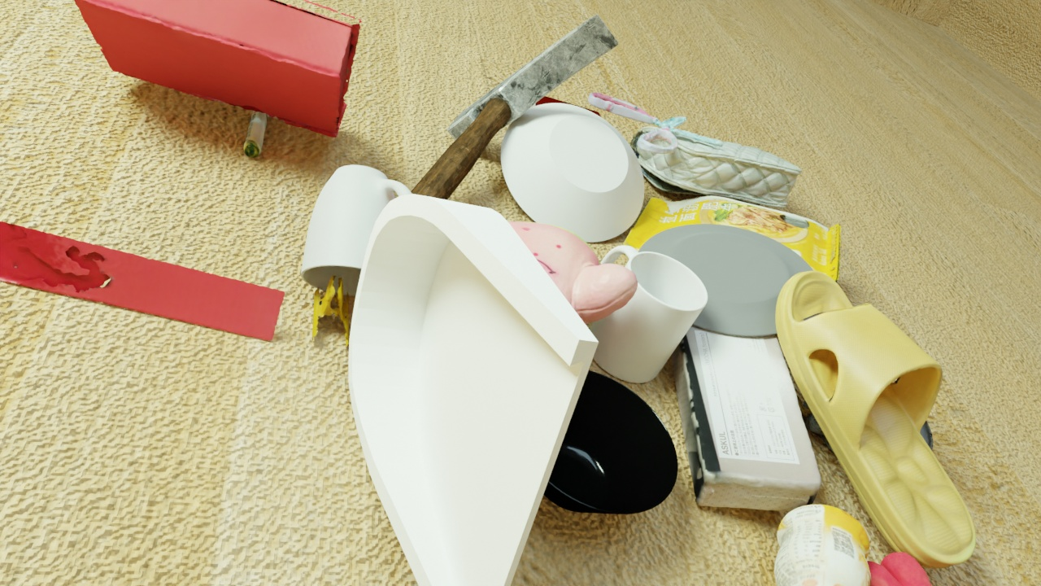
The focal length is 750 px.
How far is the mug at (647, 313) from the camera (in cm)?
66.3
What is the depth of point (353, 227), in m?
0.54
